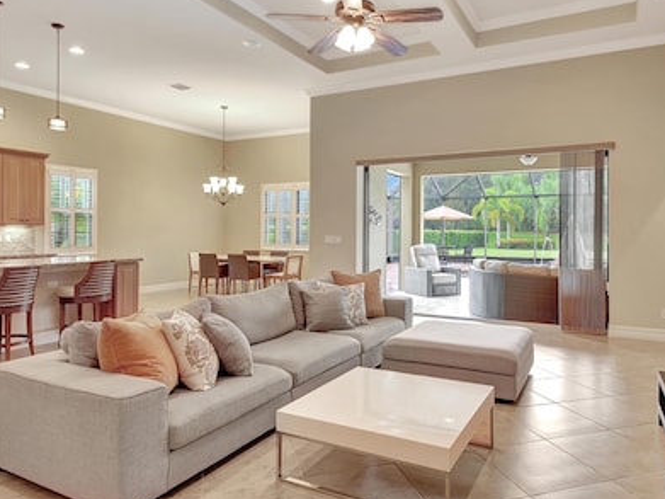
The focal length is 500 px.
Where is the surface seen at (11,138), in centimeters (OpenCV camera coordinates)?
(-498, -174, 786)

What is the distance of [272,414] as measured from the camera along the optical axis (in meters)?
3.24

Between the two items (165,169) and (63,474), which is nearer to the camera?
(63,474)

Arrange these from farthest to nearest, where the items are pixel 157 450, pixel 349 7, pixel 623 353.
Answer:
pixel 623 353, pixel 349 7, pixel 157 450

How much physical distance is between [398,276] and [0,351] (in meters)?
6.86

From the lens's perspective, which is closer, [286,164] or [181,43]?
[181,43]

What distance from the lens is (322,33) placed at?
5.94 metres

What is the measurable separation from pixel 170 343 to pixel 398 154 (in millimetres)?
4948

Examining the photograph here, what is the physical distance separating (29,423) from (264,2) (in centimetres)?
432

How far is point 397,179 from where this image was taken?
1114 cm

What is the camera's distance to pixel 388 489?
8.65 ft

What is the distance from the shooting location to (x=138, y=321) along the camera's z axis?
9.58ft

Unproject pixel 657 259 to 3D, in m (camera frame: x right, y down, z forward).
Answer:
(3.69, 0.11, 5.54)

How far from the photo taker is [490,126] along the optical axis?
6.36 metres

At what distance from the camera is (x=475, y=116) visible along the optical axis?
6.47 meters

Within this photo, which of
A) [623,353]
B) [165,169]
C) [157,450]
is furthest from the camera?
[165,169]

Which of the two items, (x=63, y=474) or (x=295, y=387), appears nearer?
(x=63, y=474)

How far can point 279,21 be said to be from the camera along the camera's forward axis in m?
5.59

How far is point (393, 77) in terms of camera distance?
6914mm

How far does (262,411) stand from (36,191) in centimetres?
667

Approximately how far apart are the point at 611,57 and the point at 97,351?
6027 mm

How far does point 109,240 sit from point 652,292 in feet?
28.5

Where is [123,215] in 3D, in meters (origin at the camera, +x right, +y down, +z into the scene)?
(-3.96, -0.67, 9.64)
